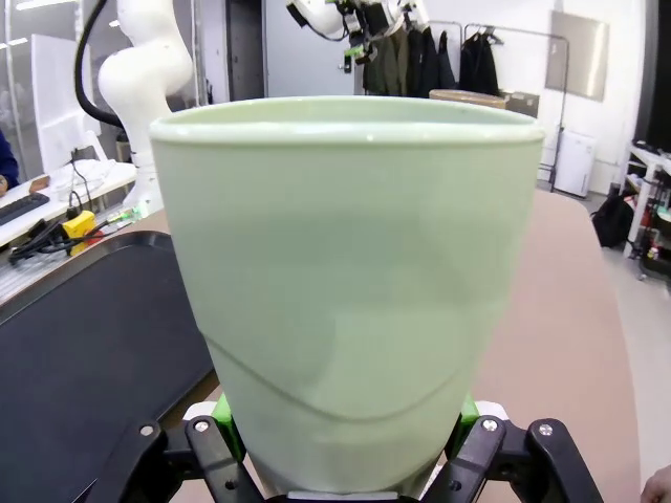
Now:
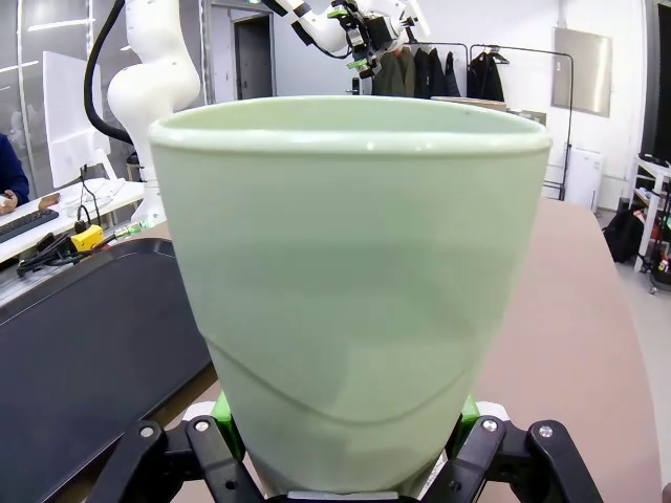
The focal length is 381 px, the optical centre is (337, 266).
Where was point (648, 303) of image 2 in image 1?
[637, 289]
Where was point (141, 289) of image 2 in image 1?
[138, 287]
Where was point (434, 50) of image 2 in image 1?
[428, 29]
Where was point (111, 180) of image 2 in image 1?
[101, 162]
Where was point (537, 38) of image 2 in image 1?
[533, 20]
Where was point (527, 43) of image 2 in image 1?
[523, 24]
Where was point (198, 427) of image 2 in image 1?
on the gripper
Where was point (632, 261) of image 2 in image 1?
[621, 246]
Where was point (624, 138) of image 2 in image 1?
[617, 124]
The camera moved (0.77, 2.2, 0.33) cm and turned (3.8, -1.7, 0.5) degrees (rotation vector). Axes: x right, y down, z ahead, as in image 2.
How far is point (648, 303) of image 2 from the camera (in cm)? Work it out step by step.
In image 1: (637, 289)
Lens distortion: too large to triangulate
Estimated depth ≈ 167.0 cm
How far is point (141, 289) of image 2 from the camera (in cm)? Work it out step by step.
In image 1: (138, 287)
Lens distortion: too large to triangulate
Estimated depth ≈ 33.7 cm
